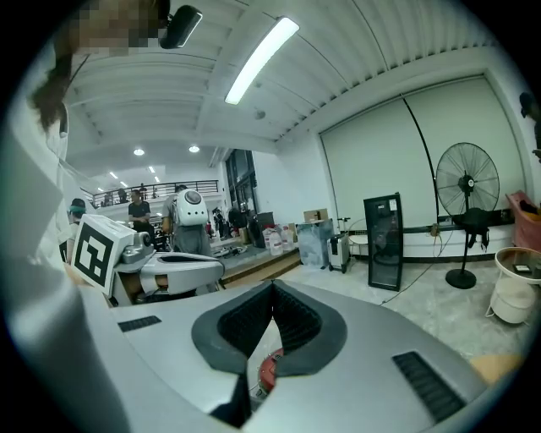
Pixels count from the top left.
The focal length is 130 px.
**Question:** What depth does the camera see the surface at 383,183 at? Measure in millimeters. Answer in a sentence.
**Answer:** The depth of the surface at 383,183 is 1706 millimeters.

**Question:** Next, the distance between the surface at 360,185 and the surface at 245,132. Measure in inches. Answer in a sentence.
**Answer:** The estimated distance from the surface at 245,132 to the surface at 360,185 is 105.7 inches.

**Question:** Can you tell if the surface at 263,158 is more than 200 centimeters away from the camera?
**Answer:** yes

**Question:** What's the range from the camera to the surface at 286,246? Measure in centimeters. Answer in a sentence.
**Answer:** The range from the camera to the surface at 286,246 is 294.6 centimeters.

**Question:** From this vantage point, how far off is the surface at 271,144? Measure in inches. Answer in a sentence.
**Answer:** The estimated depth of the surface at 271,144 from the camera is 124.0 inches.

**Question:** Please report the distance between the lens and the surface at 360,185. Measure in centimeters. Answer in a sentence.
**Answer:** Measured from the camera, the surface at 360,185 is 203.0 centimeters away.

